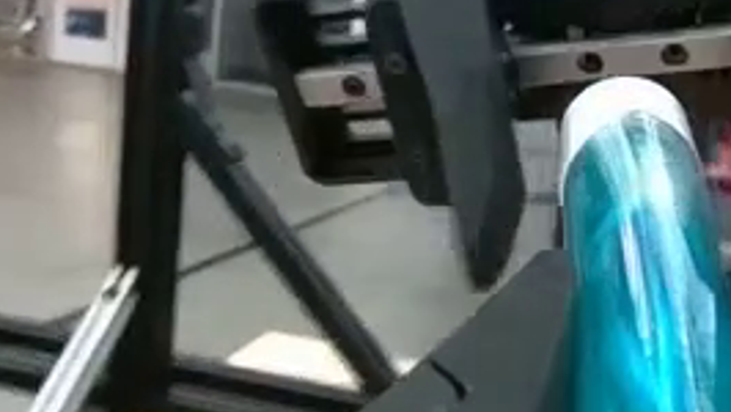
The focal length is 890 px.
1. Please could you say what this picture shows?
The picture shows a close-up of black frame bars and dark mechanical parts beside a shiny teal cylinder with a white top, with a pale floor behind.
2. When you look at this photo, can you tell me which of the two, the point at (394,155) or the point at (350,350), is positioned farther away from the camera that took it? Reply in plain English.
The point at (350,350), I'd say.
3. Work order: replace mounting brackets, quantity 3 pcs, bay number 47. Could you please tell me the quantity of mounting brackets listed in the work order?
The quantity listed is 3 pcs.
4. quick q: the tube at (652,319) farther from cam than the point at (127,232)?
No.
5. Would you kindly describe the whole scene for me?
A shiny teal cylinder with a white top stands on the right, close to dark angular parts and a metal bar with holes in it. Black frame bars, one of them diagonal, cross the left and middle of the view. Behind them is a pale grey floor, and the image is somewhat blurry.
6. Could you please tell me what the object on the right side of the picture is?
It is a shiny, teal-blue cylindrical object with a white rounded top.
